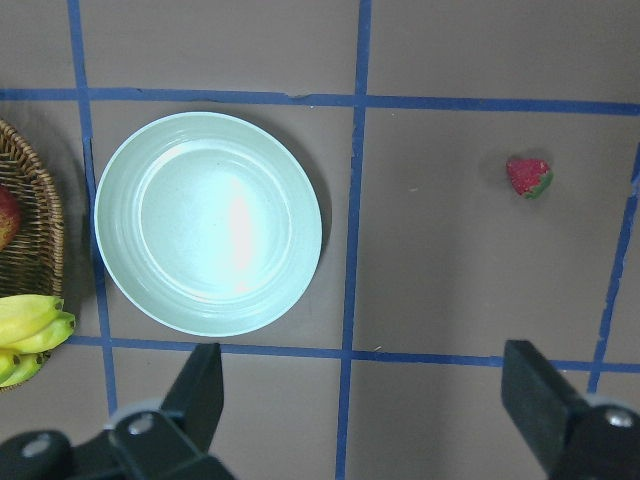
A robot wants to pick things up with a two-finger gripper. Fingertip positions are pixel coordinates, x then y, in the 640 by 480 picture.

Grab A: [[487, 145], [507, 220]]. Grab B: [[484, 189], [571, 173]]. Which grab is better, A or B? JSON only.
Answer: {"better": "B", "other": "slips"}

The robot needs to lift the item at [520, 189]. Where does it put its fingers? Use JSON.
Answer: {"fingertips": [[512, 206], [541, 146]]}

